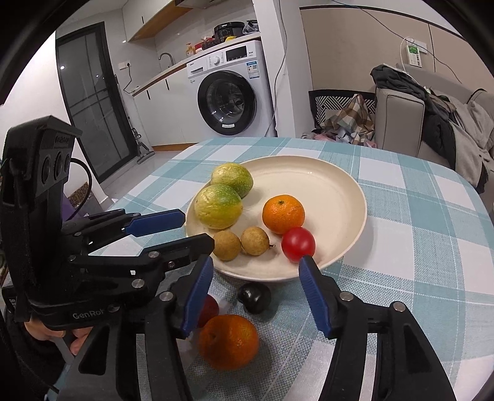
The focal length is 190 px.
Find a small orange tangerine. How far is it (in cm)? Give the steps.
Location: (283, 213)
Endpoints: (263, 222), (302, 204)
Apparent span = √((302 - 263)² + (222 - 204)²) = 43 px
Physical span ≈ 3.9 cm
Distance from the camera = focal length · physical span / apparent span = 190 · 3.9 / 43 = 17.2 cm
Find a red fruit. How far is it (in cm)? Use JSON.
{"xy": [209, 310], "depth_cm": 12.1}
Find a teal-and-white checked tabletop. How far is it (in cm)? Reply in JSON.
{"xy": [417, 247], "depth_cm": 14.1}
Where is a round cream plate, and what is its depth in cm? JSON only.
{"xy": [337, 185], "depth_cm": 21.6}
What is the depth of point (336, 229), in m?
0.178
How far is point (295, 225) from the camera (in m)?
0.170
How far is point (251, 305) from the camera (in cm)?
12.5
